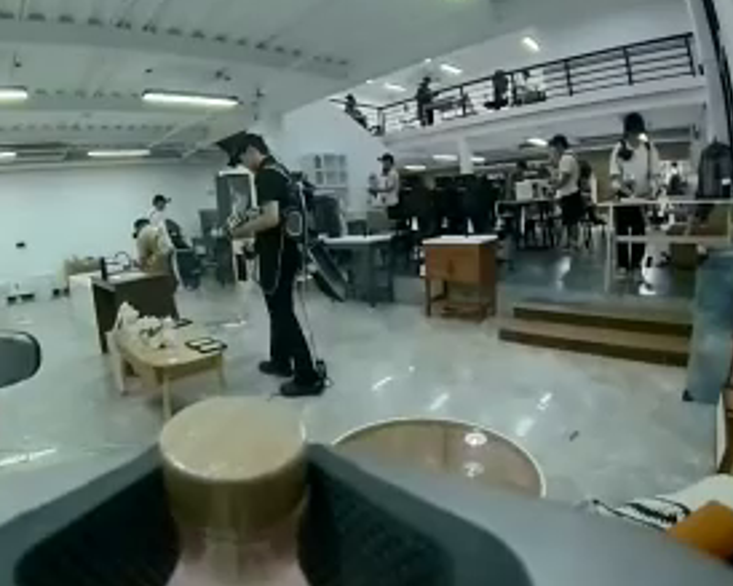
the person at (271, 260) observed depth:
2.5 meters
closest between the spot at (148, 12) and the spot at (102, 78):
The spot at (148, 12)
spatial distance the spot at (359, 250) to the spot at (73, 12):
3.8 meters
